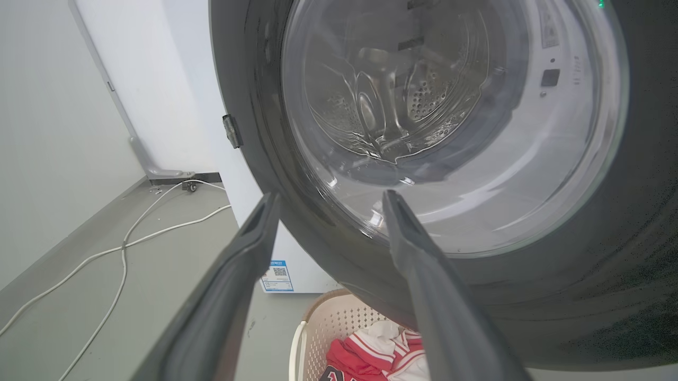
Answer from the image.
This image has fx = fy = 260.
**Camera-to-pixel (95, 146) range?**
933 mm.

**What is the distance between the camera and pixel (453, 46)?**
347 mm.

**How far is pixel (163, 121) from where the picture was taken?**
1060 mm.

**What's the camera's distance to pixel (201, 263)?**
785 mm.

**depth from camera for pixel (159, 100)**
1009 mm.

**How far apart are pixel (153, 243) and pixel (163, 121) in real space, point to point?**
499 mm.

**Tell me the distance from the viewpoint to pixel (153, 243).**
886 mm.

